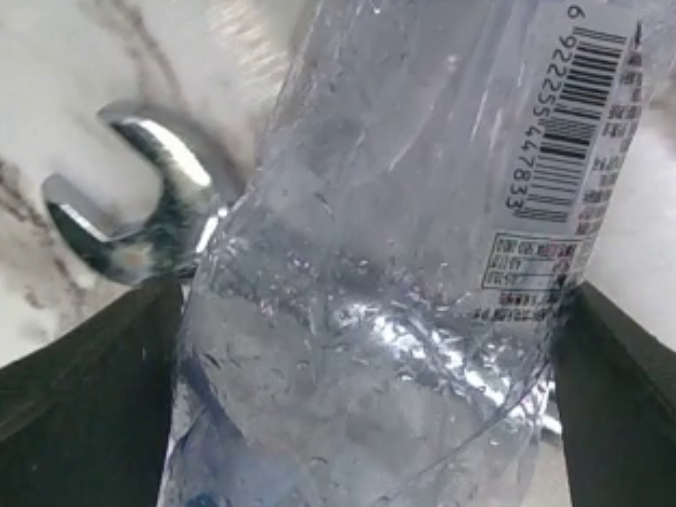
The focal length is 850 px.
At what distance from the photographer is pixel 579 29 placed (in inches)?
4.53

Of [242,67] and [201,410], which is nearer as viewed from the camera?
[201,410]

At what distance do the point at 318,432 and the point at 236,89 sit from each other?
0.311 ft

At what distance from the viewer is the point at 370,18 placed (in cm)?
12.5

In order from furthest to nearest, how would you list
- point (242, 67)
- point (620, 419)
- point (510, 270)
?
point (242, 67), point (510, 270), point (620, 419)

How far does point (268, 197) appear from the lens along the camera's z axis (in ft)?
0.433

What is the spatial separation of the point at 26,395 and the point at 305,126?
0.056m

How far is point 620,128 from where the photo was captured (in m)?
0.123

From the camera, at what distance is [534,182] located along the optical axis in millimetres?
123

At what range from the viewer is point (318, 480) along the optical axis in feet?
0.438

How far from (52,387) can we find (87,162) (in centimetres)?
11.9

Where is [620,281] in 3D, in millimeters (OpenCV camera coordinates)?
(69, 7, 201)

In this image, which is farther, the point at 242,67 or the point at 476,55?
the point at 242,67

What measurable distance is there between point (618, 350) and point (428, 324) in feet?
0.100

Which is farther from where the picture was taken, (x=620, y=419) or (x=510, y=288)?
(x=510, y=288)

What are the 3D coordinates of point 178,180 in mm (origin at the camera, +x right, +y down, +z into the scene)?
(-37, -17, 201)

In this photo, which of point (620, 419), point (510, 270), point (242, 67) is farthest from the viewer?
point (242, 67)

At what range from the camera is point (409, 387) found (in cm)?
13.0

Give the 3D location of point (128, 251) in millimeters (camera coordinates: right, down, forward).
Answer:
(-50, -1, 210)

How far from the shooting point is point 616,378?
108 mm

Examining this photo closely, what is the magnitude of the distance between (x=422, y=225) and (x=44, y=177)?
0.404 feet

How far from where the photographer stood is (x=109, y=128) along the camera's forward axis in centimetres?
19.9

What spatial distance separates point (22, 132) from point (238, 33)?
0.060 meters
